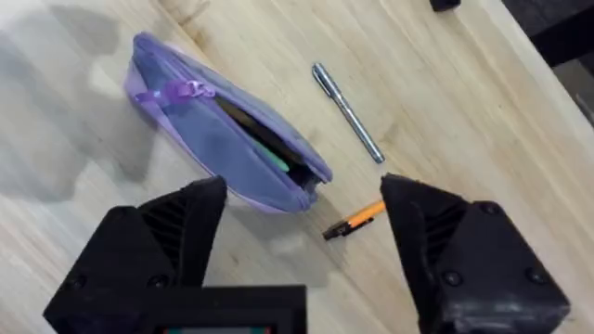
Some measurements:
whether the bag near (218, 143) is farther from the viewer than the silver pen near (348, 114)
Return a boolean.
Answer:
false
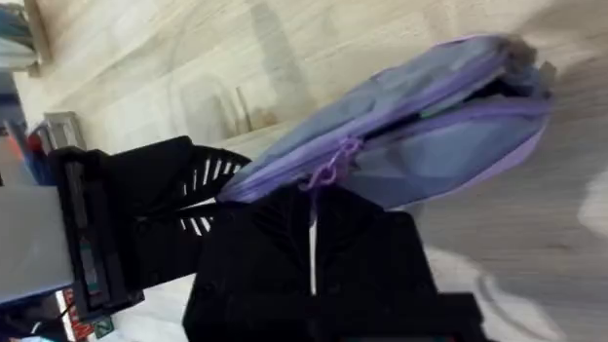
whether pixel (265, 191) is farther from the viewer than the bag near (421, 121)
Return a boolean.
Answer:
true
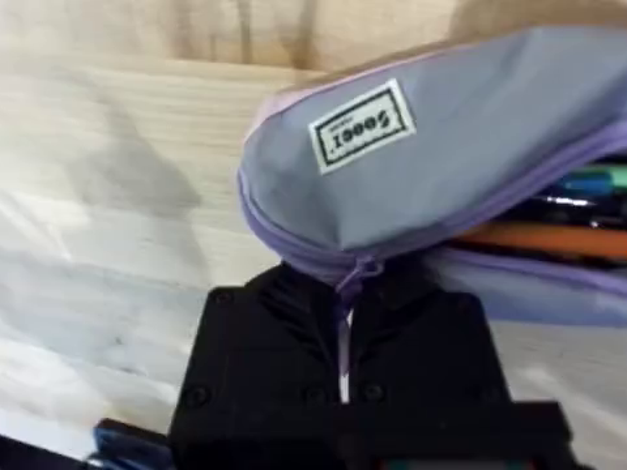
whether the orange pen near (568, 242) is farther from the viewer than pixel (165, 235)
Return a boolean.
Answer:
false
